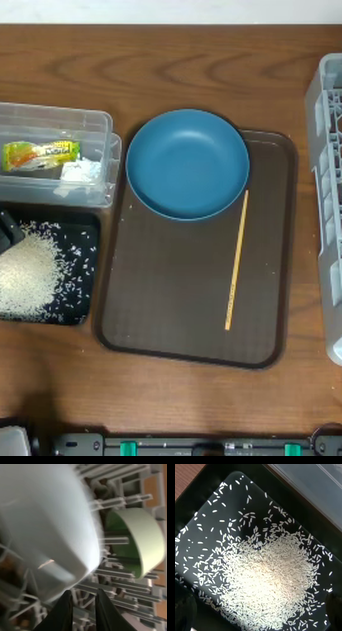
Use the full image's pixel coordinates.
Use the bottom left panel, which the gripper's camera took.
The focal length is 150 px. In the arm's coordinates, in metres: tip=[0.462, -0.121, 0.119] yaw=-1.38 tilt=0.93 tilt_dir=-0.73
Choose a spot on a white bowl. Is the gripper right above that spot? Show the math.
White bowl: at (40, 524)
Where the gripper would land: (8, 582)
Gap right in the picture ≈ 0.008 m
Gap up in the picture ≈ 0.061 m
Picture right, in the arm's axes = (cos(yaw), sin(yaw)) = (cos(-1.38), sin(-1.38)) = (0.190, -0.982)
Picture up, in the arm's axes = (-sin(yaw), cos(yaw)) = (0.982, 0.190)
Move = gap right × picture right + gap up × picture up = 0.008 × (0.190, -0.982) + 0.061 × (0.982, 0.190) = (0.061, 0.004) m
Target = tip + move = (0.462, -0.121) + (0.061, 0.004) = (0.523, -0.117) m
Length of the move = √(0.061² + 0.004²) = 0.061 m
Lined up (within 0.02 m)? 0.061 ≥ 0.02, so no
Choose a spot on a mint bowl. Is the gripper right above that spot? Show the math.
Mint bowl: at (143, 537)
Where the gripper would land: (8, 582)
Gap right in the picture ≈ 0.133 m
Gap up in the picture ≈ 0.056 m
Picture right, in the arm's axes = (cos(yaw), sin(yaw)) = (cos(-1.38), sin(-1.38)) = (0.190, -0.982)
Picture up, in the arm's axes = (-sin(yaw), cos(yaw)) = (0.982, 0.190)
Move = gap right × picture right + gap up × picture up = 0.133 × (0.190, -0.982) + 0.056 × (0.982, 0.190) = (0.080, -0.120) m
Target = tip + move = (0.462, -0.121) + (0.080, -0.120) = (0.542, -0.241) m
Length of the move = √(0.080² + (-0.120)²) = 0.144 m
Lined up (within 0.02 m)? 0.144 ≥ 0.02, so no
